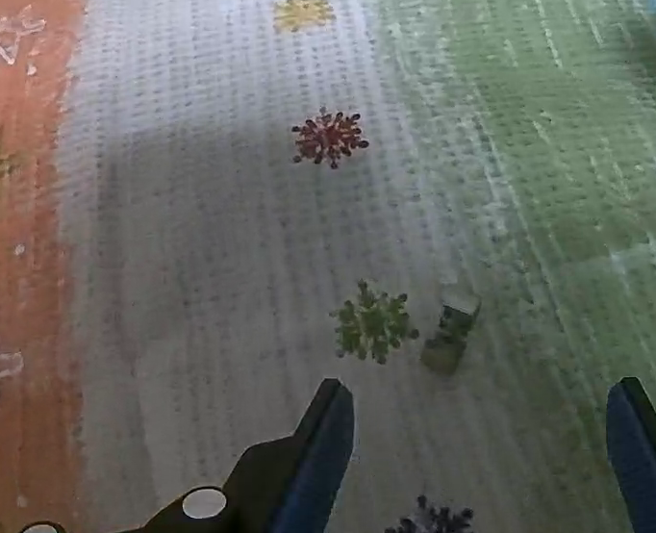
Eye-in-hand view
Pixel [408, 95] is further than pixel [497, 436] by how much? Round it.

Pixel [408, 95] is 4 centimetres farther back.

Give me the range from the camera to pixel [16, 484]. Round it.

Roughly 15 centimetres from the viewpoint.

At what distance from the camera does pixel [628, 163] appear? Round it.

That's 16 centimetres.

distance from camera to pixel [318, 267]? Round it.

Pixel [318, 267] sits about 16 centimetres away.

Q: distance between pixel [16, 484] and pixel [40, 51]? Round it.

Approximately 16 centimetres.

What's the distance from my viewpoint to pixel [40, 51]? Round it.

Estimated at 21 centimetres.

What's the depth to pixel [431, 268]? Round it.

I'd estimate 16 centimetres.

